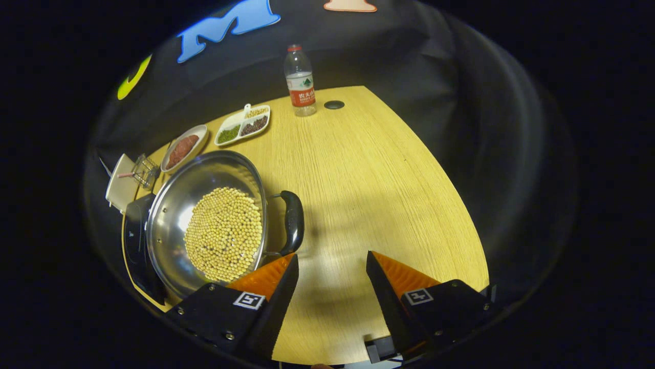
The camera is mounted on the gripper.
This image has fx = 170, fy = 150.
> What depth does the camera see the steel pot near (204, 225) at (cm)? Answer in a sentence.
The distance from the camera to the steel pot near (204, 225) is 24 centimeters.
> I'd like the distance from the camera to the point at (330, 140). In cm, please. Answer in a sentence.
As far as I can tell, the point at (330, 140) is 30 centimeters from the camera.
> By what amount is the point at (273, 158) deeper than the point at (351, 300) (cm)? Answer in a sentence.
Behind the point at (351, 300), at a greater camera distance, sits the point at (273, 158), by 13 centimeters.
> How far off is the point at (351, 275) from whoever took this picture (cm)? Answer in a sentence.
The z-distance from the camera to the point at (351, 275) is 18 centimeters.
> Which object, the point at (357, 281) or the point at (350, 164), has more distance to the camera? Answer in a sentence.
Of the point at (357, 281) and the point at (350, 164), the camera is farther from the point at (350, 164).
